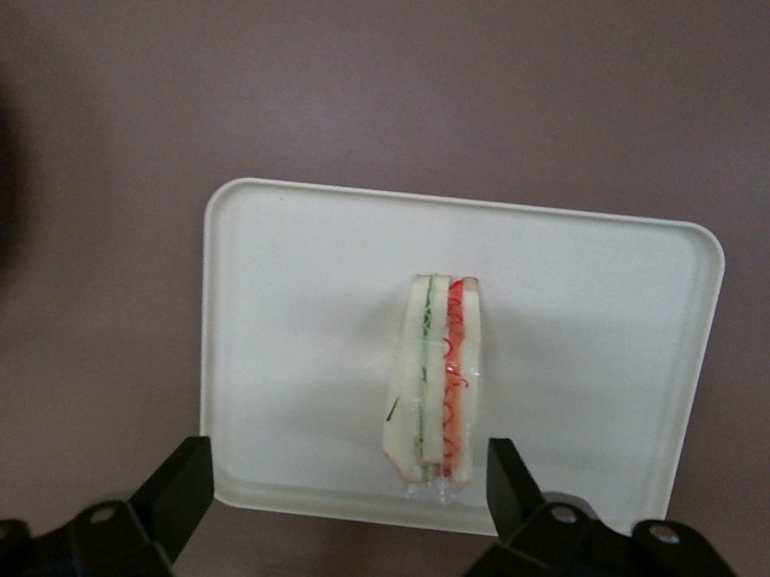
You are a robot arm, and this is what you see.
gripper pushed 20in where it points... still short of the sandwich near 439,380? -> Nope.
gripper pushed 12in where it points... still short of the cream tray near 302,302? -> Nope.
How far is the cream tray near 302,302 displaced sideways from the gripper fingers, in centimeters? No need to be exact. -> For the cream tray near 302,302: 5cm left.
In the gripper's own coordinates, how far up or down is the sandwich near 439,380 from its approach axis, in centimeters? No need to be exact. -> It's 4cm down in the gripper's frame.
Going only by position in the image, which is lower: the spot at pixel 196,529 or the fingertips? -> In the image, the spot at pixel 196,529 appears lower than the fingertips.
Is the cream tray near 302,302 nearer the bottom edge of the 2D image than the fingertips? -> Nope.
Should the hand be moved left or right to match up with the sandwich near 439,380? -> Right, no doubt.
